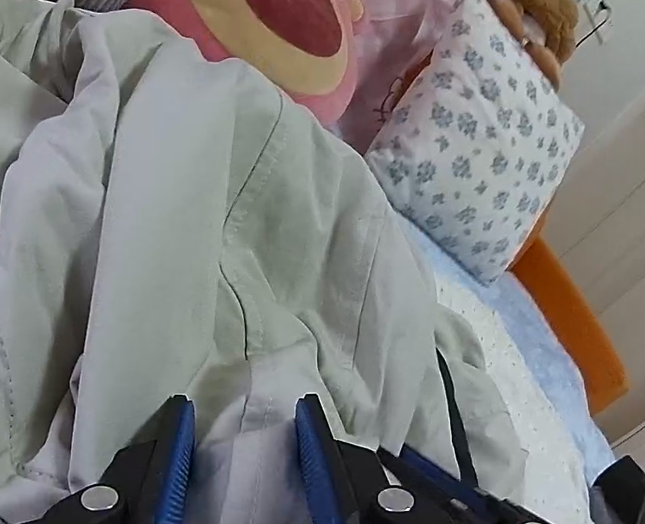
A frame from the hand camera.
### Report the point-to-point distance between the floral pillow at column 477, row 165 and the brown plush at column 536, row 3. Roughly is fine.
About 57 centimeters.

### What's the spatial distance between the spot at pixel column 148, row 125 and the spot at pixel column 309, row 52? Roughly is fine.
About 40 centimeters.

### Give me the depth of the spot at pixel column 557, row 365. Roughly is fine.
About 90 centimeters.

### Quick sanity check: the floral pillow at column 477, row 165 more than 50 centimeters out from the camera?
Yes.

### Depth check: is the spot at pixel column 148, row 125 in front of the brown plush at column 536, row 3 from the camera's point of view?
Yes.

